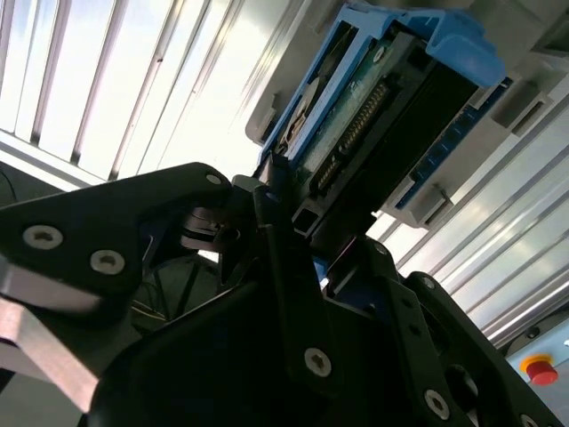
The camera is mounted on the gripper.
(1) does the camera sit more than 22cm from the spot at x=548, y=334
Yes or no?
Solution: Yes.
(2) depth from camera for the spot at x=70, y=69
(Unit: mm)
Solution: 307mm.
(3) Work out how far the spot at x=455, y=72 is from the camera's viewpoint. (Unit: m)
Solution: 0.096m.
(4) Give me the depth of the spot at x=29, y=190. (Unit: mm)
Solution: 1300mm.
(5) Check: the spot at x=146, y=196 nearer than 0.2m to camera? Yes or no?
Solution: Yes.
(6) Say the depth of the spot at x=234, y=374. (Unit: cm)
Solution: 6.6cm.
